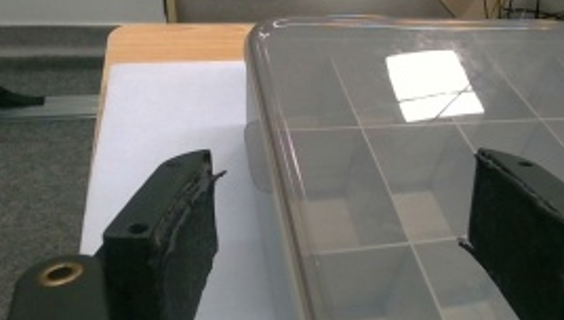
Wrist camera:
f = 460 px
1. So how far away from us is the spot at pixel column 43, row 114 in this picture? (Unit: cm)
approx. 120.1 cm
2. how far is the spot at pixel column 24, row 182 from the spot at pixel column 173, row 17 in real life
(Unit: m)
approx. 0.664 m
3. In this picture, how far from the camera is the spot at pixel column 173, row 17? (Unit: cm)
approx. 142.7 cm
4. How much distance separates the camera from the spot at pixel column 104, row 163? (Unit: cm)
approx. 29.9 cm
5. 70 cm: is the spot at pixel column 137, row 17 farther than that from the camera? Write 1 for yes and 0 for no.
1
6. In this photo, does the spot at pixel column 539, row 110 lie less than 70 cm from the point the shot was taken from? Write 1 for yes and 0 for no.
1
